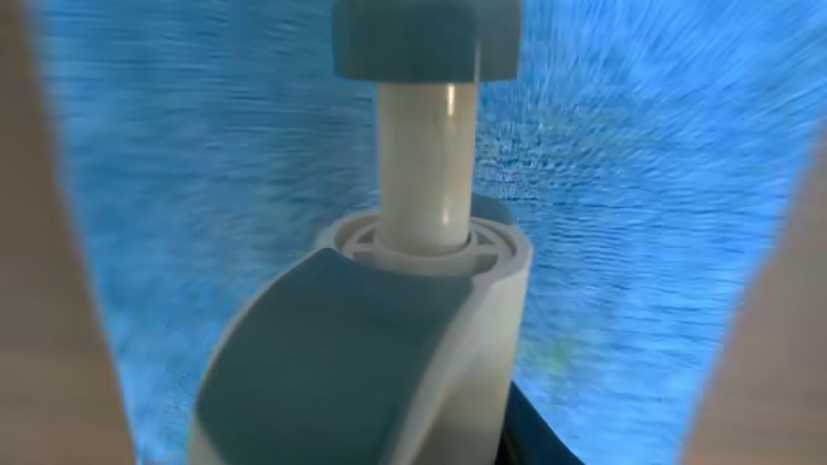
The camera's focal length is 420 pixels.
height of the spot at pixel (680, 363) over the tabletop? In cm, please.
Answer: 0.0
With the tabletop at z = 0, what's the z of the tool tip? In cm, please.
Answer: 10.7
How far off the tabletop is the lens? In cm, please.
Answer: 18.8
